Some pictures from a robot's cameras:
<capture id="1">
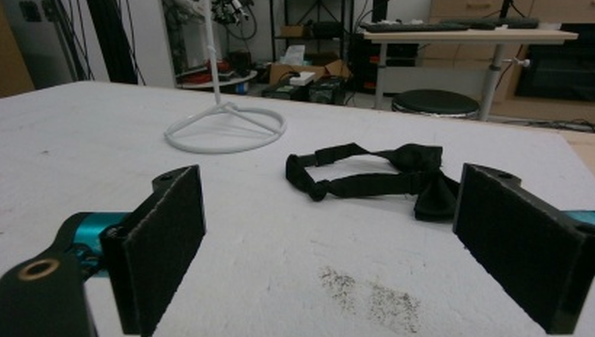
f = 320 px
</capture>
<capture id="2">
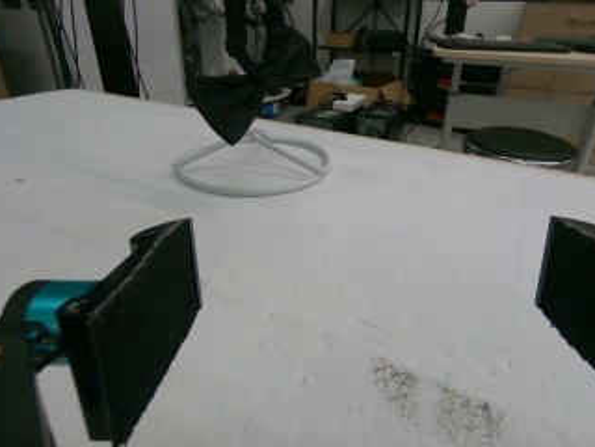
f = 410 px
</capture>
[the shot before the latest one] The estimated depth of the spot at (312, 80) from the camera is 1.86 m.
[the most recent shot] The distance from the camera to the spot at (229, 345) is 0.18 m.
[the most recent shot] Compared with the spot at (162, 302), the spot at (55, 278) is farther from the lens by 0.14 m.
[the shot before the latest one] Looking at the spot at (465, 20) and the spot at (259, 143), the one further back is the spot at (465, 20).
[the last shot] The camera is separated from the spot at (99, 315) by 0.06 m.
